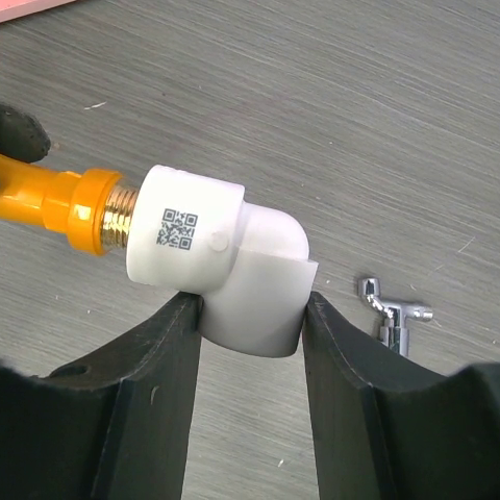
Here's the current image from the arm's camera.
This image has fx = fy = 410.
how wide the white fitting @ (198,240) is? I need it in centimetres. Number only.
5.7
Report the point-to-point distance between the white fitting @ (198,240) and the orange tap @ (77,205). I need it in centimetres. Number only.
3.9
